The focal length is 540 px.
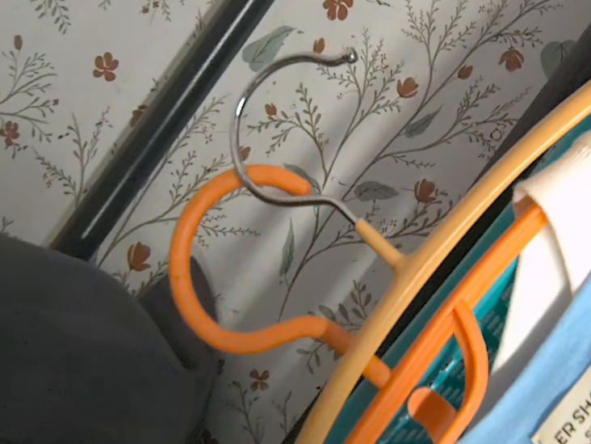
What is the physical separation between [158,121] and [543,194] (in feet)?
0.722

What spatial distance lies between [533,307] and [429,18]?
0.178 m

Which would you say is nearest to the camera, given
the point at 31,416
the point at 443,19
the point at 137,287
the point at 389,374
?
the point at 389,374

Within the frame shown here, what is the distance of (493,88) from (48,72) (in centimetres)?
25.8

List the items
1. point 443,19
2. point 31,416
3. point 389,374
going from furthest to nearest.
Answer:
point 443,19, point 31,416, point 389,374

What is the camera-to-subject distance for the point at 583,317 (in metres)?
0.145

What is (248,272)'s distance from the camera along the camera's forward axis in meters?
0.299

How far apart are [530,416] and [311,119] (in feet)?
0.635

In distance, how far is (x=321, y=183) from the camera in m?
0.291

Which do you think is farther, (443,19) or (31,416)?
(443,19)

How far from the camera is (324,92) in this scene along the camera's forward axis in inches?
11.77

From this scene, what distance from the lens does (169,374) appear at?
0.863ft

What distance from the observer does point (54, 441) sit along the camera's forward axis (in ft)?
0.783

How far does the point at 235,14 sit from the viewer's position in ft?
1.037

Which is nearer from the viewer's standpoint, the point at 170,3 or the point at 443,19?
the point at 443,19

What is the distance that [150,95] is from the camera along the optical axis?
1.112ft

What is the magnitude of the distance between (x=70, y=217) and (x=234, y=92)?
10.7 centimetres

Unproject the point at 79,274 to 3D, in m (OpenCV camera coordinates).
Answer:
(-0.095, 0.025, 0.277)

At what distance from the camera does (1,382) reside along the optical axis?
24.2cm

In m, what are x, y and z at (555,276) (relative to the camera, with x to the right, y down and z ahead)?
(0.078, 0.015, 0.151)

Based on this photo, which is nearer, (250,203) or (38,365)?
(38,365)

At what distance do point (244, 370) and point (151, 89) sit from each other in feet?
0.515

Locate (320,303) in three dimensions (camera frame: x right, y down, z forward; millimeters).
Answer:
(14, 40, 282)
